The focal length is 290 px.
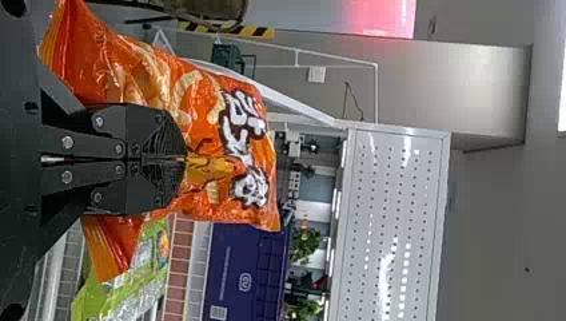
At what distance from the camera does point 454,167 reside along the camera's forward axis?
292.9 centimetres

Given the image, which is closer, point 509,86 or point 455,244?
point 509,86

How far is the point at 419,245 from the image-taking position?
549mm

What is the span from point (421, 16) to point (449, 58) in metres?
0.934

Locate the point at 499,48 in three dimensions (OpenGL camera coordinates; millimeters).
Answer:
(1572, 801, -2075)

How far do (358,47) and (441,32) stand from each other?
45.32 inches

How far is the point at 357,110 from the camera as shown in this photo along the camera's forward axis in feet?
6.967

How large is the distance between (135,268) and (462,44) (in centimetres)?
248.6

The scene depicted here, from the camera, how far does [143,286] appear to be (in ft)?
1.429

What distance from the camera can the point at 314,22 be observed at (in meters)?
2.356

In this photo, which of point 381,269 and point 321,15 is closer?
point 381,269

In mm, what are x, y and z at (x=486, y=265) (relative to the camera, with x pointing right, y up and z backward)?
(1621, -845, -2280)

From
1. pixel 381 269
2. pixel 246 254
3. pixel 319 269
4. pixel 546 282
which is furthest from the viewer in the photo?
pixel 319 269

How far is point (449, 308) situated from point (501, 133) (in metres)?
1.736

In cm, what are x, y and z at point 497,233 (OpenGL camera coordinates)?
(164.7, -56.9, -220.2)

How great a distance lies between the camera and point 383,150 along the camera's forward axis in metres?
0.560

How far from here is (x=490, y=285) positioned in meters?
2.194

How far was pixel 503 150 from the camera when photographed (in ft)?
7.337

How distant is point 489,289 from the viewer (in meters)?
2.210

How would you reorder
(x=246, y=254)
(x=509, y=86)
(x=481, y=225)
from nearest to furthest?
(x=246, y=254)
(x=509, y=86)
(x=481, y=225)

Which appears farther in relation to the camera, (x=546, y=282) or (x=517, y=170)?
(x=517, y=170)

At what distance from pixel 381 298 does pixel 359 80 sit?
1.826m

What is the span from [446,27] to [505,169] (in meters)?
1.439
